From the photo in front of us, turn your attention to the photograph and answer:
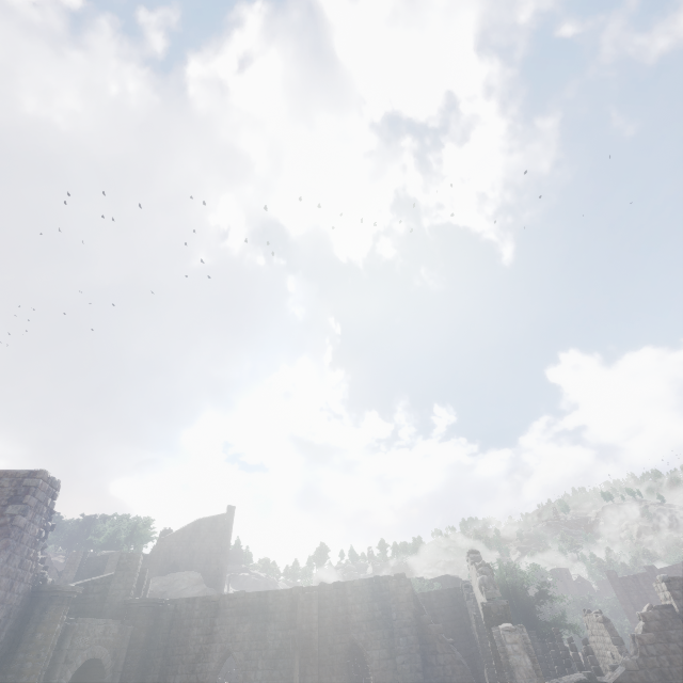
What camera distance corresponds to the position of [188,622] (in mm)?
21438

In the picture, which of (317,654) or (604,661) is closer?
(317,654)

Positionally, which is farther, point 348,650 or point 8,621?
point 348,650

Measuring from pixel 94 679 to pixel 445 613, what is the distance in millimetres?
22922

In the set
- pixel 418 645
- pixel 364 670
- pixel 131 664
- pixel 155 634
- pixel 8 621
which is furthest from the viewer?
pixel 364 670

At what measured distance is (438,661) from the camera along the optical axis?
17797 mm

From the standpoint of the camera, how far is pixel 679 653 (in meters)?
16.1

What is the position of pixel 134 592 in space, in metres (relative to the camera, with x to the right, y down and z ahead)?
(-15.39, 18.73, 25.45)

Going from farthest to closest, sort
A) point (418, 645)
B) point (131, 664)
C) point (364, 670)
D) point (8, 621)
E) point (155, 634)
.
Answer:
point (364, 670)
point (155, 634)
point (131, 664)
point (418, 645)
point (8, 621)

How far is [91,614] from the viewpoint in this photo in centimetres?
2106

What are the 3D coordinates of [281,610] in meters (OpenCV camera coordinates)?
(-3.66, 16.34, 20.70)

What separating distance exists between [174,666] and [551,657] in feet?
113

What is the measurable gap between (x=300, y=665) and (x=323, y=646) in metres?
1.59

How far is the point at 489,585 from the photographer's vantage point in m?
13.2

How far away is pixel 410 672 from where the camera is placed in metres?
17.5

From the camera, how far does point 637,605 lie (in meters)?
46.9

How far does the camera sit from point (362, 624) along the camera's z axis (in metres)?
19.4

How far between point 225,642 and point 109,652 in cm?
614

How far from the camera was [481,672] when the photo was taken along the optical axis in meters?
23.6

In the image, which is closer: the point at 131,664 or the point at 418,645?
the point at 418,645

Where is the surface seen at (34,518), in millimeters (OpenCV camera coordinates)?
(-14256, 8206, 15867)

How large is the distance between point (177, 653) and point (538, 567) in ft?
136

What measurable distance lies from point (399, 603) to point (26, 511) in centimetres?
1928
